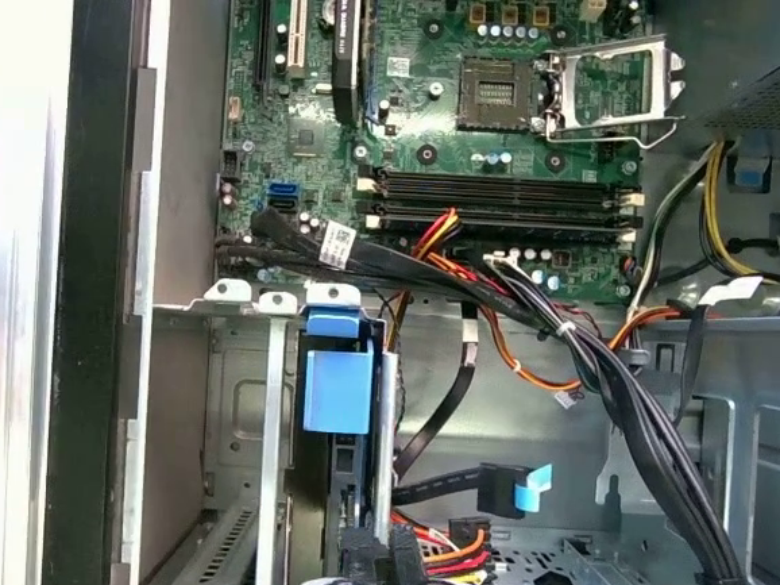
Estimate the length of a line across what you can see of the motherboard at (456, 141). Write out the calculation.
True size ≈ 24.3 cm
Endpoints: (225, 127), (639, 153)
Size in pixels = √((639 - 225)² + (153 - 127)²) = 415 px
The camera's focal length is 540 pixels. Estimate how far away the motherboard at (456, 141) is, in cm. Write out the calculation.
Distance = focal length · true size / size in pixels = 540 · 24.3 / 415 = 31.6 cm
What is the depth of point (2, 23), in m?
0.332
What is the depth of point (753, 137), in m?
0.289
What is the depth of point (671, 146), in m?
0.310
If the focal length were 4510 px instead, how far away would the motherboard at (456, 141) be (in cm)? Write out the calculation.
Distance = focal length · true size / size in pixels = 4510 · 24.3 / 415 = 264.1 cm
